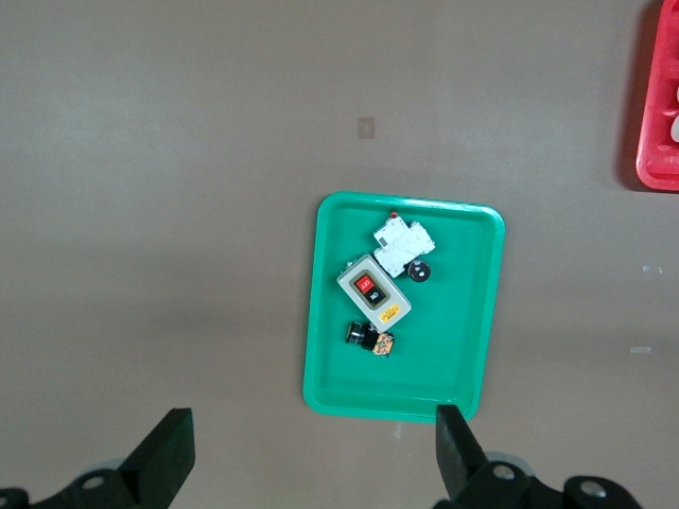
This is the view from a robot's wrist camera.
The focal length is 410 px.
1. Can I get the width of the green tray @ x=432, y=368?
10 inches
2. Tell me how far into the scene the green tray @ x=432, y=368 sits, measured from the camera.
25 inches
